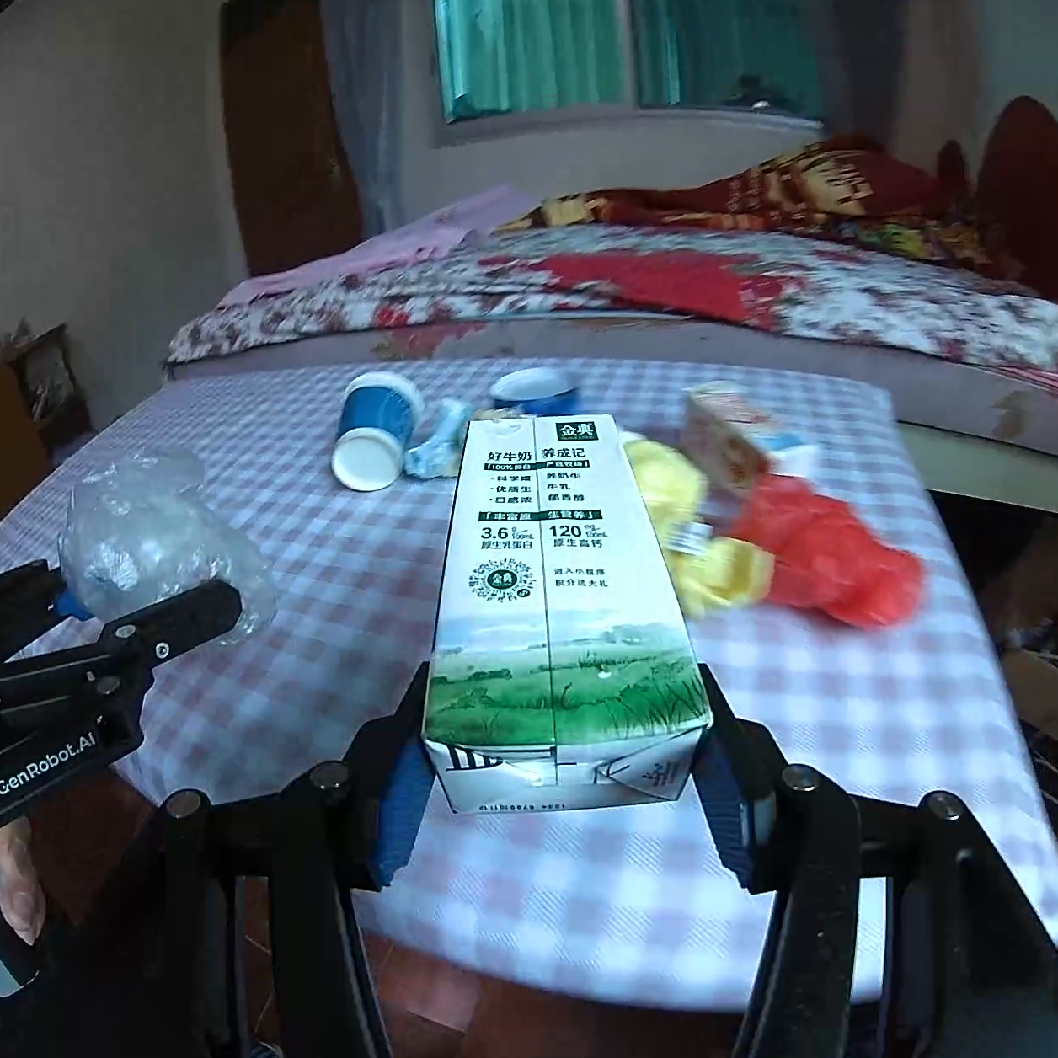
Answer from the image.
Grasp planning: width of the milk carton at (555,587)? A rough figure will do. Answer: ~5 centimetres
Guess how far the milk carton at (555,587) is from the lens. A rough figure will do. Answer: ~11 centimetres
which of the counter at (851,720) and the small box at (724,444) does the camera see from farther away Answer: the small box
